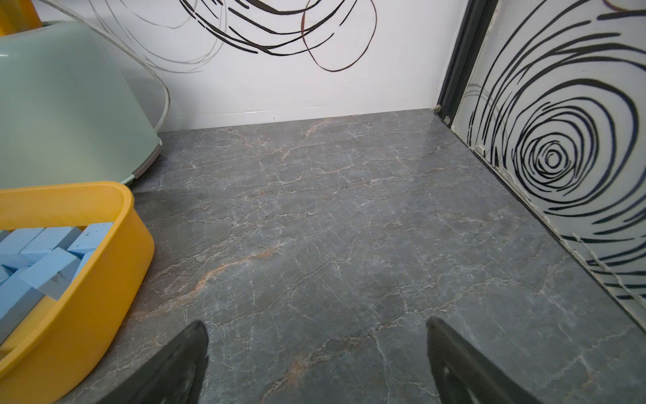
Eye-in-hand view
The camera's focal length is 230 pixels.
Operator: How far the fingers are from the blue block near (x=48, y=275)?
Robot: Looks like 24.5 cm.
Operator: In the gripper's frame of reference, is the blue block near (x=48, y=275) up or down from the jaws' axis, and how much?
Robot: It's 4.9 cm down.
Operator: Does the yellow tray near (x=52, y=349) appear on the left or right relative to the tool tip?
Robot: Left, judging by the image.
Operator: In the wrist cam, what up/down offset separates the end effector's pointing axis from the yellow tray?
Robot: Jog 4.6 cm down.
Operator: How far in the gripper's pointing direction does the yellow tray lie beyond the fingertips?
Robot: Looks like 1.9 cm.
